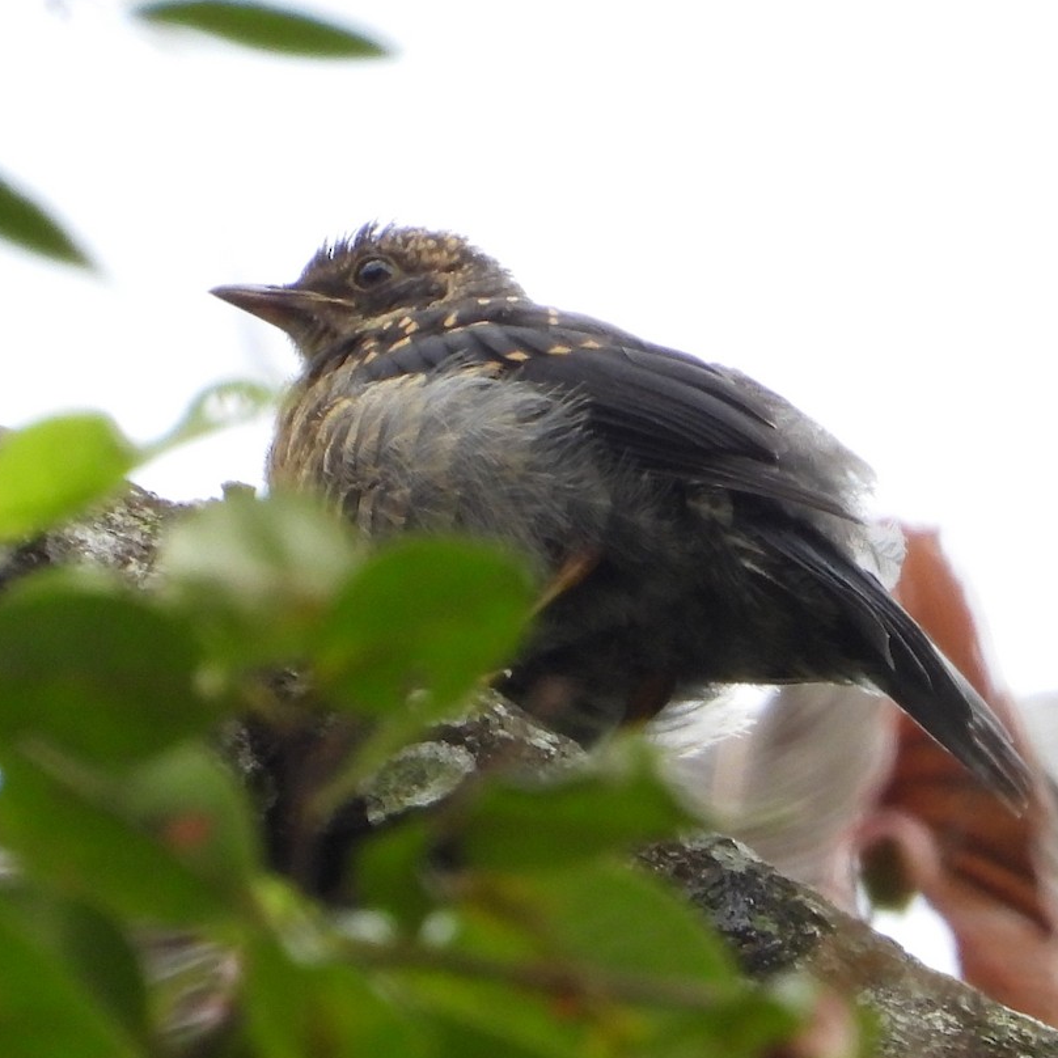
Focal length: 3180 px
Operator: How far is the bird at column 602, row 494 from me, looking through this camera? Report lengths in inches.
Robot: 24.3 in
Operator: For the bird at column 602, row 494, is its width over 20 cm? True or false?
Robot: false
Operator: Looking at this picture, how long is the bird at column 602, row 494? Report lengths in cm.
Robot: 18.5 cm
